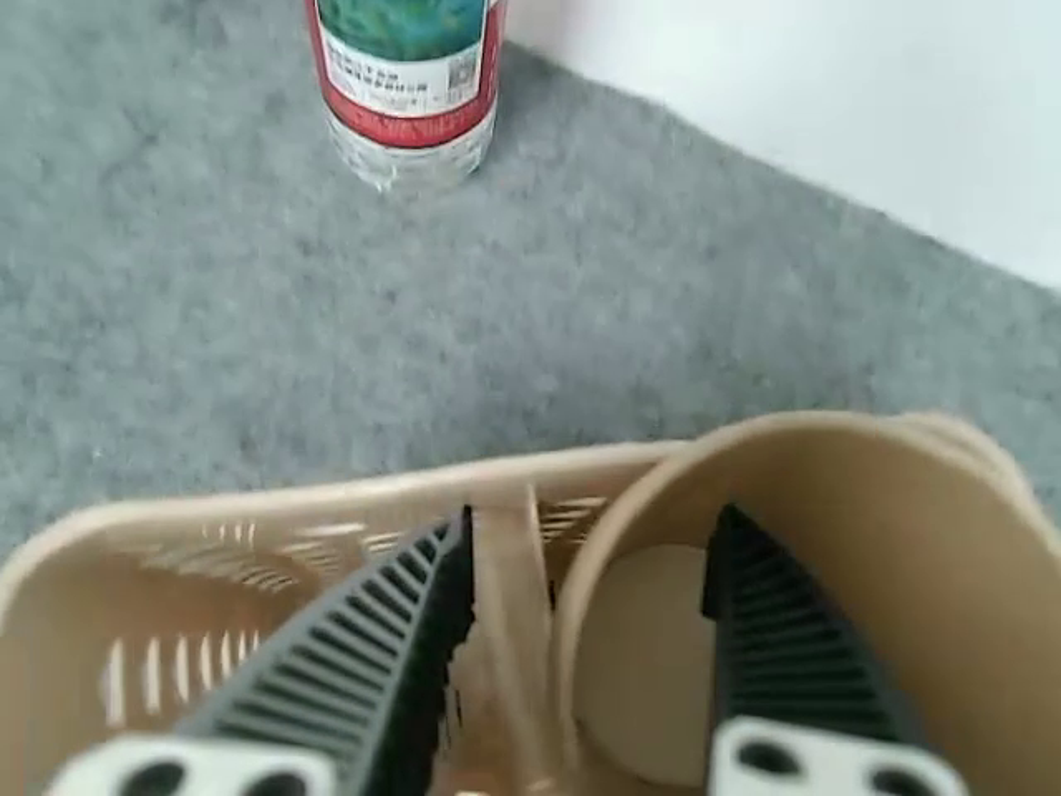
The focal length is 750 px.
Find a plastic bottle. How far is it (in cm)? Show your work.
Position in the image: (408, 75)
Endpoints: (322, 95), (496, 95)
Apparent size = 496 - 322 = 174 px
Real size: about 5.5 cm
Distance = focal length * real size / apparent size = 750 * 5.5 / 174 = 23.7 cm
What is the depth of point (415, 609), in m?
0.099
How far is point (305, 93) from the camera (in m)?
0.281
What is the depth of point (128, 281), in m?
0.257
